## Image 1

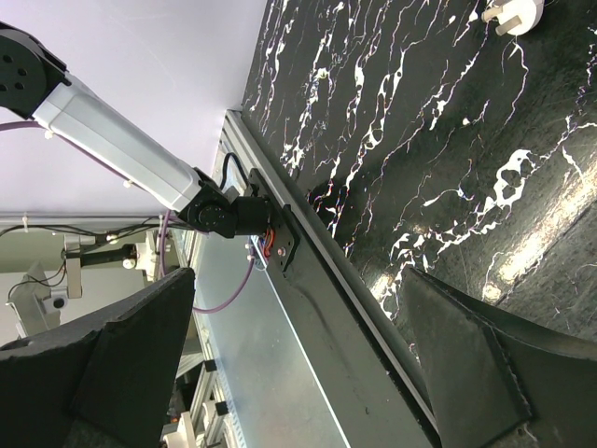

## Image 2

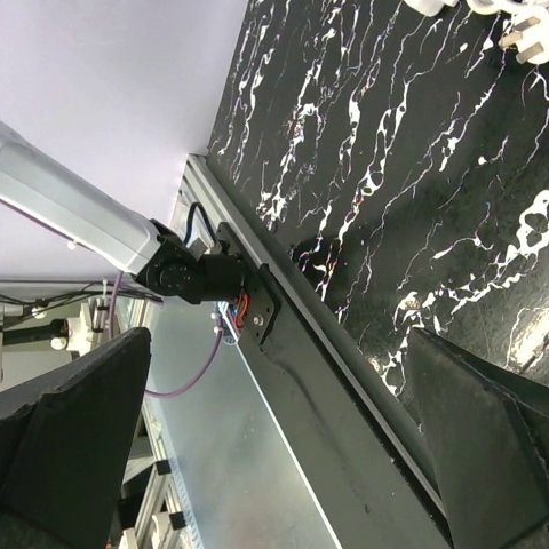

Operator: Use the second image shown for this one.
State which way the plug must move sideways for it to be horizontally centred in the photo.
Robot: left
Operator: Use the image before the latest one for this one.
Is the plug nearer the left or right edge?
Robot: right
